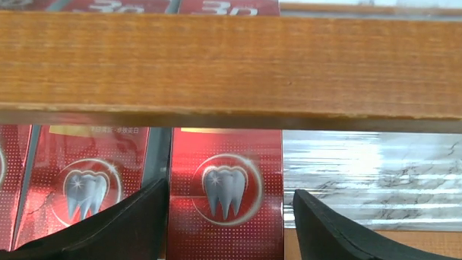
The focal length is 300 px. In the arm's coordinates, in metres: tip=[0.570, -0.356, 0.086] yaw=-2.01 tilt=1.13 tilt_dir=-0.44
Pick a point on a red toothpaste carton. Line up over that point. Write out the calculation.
Red toothpaste carton: pixel (226, 239)
Going straight down, the gripper lands at: (227, 196)
Error right in the picture ≈ 0.000 m
Error up in the picture ≈ -0.020 m
Picture right, in the arm's axes = (cos(yaw), sin(yaw)) = (cos(-2.01), sin(-2.01)) = (-0.425, -0.905)
Picture up, in the arm's axes = (-sin(yaw), cos(yaw)) = (0.905, -0.425)
Move = error right × picture right + error up × picture up = 0.000 × (-0.425, -0.905) + (-0.020) × (0.905, -0.425) = (-0.018, 0.009) m
New position = tip + move = (0.570, -0.356) + (-0.018, 0.009) = (0.552, -0.347) m
Length of the move = √((-0.018)² + 0.009²) = 0.02012 m
Lined up already (within 0.02 m)? 0.02012 ≥ 0.02, so no
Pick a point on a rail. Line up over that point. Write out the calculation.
Rail: pixel (238, 68)
Going straight down, the gripper lands at: (227, 196)
Error right in the picture ≈ 0.004 m
Error up in the picture ≈ 0.010 m
Picture right, in the arm's axes = (cos(yaw), sin(yaw)) = (cos(-2.01), sin(-2.01)) = (-0.425, -0.905)
Picture up, in the arm's axes = (-sin(yaw), cos(yaw)) = (0.905, -0.425)
Move = error right × picture right + error up × picture up = 0.004 × (-0.425, -0.905) + 0.010 × (0.905, -0.425) = (0.007, -0.008) m
New position = tip + move = (0.570, -0.356) + (0.007, -0.008) = (0.577, -0.364) m
Length of the move = √(0.007² + (-0.008)²) = 0.011 m
Lined up already (within 0.02 m)? 0.011 < 0.02, so yes
